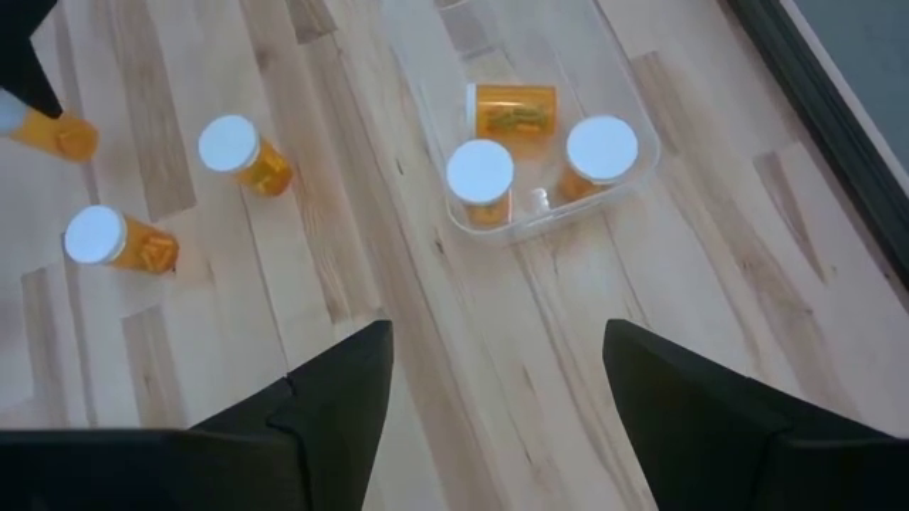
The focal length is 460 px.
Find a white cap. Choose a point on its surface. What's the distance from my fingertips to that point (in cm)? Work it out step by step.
Where the fingertips would meet: at (501, 336), depth ~ 10.9 cm
White cap: at (480, 163), depth ~ 30.7 cm
Ahead = object depth - fingertip depth = 30.7 - 10.9 = 19.8 cm
Right of the fingertips ~ 0.5 cm
Down from the fingertips ~ -8.1 cm
Distance = sqrt(ahead**2 + right**2 + down**2) = sqrt(19.8**2 + 0.5**2 + (-8.1)**2) = 21.4 cm
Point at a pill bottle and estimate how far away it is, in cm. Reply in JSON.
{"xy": [61, 136], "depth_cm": 38.7}
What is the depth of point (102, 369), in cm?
38.6
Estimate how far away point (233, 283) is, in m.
0.387
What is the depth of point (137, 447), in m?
0.035
